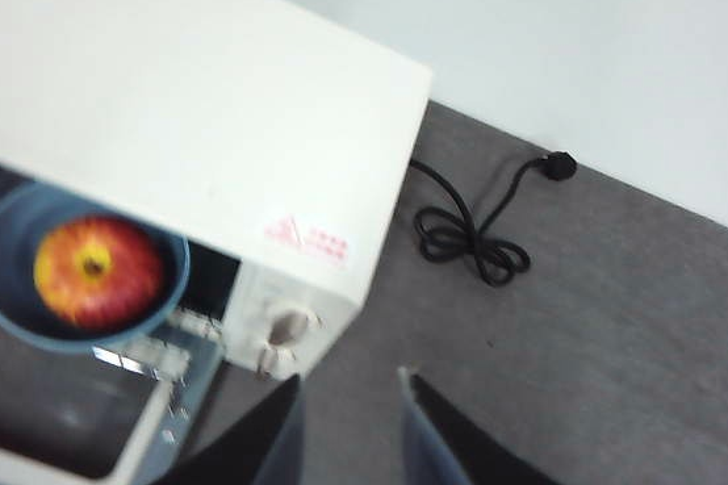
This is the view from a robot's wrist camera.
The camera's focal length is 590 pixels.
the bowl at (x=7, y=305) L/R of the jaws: left
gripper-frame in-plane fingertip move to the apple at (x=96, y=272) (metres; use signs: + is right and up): [-0.155, -0.055]
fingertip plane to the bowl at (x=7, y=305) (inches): 8.1
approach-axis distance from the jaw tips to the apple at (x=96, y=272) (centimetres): 21.6
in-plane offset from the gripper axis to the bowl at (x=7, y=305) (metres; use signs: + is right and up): [-0.206, -0.072]
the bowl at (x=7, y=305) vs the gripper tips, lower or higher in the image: higher
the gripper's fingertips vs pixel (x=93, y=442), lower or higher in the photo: higher
